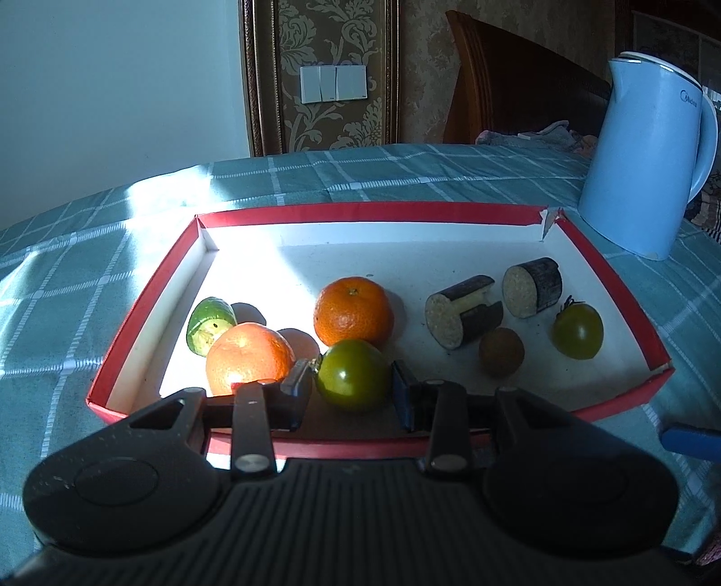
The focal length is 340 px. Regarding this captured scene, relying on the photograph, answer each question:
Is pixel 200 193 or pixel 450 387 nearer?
pixel 450 387

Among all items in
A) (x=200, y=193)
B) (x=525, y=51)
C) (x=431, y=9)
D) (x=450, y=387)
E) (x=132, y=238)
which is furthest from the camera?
(x=525, y=51)

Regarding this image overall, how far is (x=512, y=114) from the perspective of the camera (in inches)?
36.87

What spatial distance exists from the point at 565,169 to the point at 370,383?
60.2 cm

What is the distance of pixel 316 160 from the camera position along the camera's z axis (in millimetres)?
463

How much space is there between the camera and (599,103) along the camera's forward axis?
136.0 cm

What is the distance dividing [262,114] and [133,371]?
63.4cm

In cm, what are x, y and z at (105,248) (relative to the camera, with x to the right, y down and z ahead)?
(-26.2, -3.9, 28.7)

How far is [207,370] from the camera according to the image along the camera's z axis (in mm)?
139

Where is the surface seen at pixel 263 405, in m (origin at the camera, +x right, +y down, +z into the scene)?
(-0.024, 0.033, 0.086)

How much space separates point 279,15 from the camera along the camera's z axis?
0.527m

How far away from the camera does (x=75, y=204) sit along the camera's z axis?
39.6 cm

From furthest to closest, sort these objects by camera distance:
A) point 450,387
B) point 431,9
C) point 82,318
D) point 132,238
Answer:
point 431,9
point 132,238
point 82,318
point 450,387

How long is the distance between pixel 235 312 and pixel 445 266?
0.155m

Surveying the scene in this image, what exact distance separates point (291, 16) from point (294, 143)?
1.004ft

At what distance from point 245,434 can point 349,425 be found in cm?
8.7

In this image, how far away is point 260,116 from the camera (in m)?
0.635

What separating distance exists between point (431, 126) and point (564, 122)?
0.725 meters

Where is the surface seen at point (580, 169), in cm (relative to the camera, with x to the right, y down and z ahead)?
(45.9, -23.0, 52.9)

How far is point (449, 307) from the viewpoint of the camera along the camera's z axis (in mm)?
172

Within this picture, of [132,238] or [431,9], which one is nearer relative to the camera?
[132,238]

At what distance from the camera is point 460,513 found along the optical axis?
45 mm

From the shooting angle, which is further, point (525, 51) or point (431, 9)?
point (525, 51)
